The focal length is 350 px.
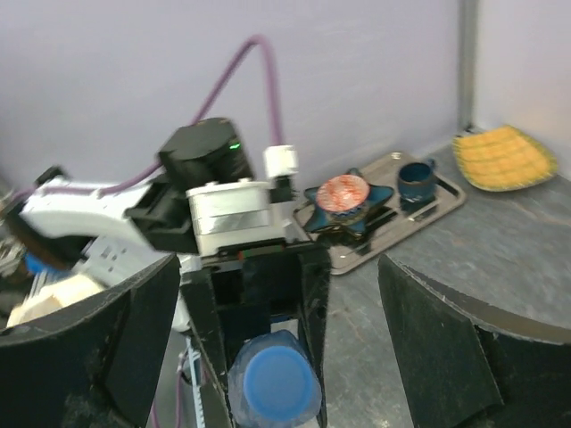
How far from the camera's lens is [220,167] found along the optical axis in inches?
10.55

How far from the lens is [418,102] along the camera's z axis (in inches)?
33.92

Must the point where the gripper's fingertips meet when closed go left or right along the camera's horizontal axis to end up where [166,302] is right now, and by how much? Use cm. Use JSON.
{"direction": "left", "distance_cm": 4.2}

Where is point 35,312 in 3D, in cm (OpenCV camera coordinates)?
(-57.3, 22.6, 79.5)

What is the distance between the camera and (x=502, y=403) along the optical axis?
6.7 centimetres

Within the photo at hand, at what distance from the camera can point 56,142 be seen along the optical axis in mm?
655

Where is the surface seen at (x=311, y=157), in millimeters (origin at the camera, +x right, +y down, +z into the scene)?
(69, -140, 857)

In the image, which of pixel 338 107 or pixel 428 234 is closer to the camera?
pixel 428 234

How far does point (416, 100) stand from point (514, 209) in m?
0.346

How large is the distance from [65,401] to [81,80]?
68.0 cm

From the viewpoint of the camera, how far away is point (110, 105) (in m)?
0.646

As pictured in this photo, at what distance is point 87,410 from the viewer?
78 millimetres

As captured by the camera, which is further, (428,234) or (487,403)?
(428,234)

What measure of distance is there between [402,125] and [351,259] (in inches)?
15.54

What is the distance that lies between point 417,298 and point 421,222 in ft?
2.213

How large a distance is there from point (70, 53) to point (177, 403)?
0.633 m

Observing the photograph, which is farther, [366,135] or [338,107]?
[366,135]

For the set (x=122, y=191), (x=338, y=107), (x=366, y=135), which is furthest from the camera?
(x=366, y=135)

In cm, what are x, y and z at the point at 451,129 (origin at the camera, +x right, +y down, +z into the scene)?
(45.9, -23.2, 94.6)

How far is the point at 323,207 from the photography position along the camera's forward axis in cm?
78.4

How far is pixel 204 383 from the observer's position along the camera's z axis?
640 millimetres

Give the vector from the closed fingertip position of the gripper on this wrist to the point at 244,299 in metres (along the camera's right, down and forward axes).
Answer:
(-0.027, 0.042, 0.109)

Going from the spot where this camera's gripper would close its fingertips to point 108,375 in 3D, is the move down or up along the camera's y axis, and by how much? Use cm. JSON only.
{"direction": "down", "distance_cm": 2.0}

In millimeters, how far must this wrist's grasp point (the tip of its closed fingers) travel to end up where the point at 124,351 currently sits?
70

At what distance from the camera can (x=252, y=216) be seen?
0.199 metres

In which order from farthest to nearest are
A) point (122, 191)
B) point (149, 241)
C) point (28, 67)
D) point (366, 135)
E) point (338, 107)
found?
point (366, 135) > point (338, 107) > point (28, 67) > point (122, 191) > point (149, 241)

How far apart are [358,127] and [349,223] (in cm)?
25.1
